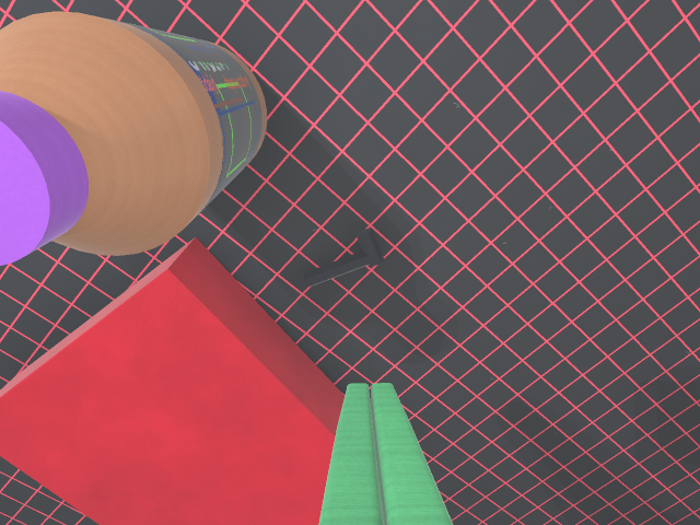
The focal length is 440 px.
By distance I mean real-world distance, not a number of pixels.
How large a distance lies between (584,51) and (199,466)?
0.916ft

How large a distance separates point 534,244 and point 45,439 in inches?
10.80

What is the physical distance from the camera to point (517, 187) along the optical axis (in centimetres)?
22.4

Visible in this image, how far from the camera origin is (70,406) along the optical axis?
0.724 feet

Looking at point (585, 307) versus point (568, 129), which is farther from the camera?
point (585, 307)

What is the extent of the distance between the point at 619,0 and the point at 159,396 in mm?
278

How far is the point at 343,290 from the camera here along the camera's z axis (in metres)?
0.245

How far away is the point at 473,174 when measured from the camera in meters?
0.221

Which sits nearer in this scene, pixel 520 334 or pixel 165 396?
pixel 165 396

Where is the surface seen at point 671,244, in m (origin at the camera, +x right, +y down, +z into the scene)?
(0.172, -0.010, 0.238)

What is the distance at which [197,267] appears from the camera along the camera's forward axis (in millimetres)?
214

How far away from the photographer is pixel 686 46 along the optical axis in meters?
0.199

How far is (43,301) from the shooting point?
244mm

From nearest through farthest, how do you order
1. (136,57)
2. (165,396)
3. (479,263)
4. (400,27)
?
1. (136,57)
2. (400,27)
3. (165,396)
4. (479,263)

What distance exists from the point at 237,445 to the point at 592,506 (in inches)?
10.21

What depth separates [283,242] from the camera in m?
0.233

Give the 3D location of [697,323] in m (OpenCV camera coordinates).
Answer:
(0.202, 0.035, 0.258)
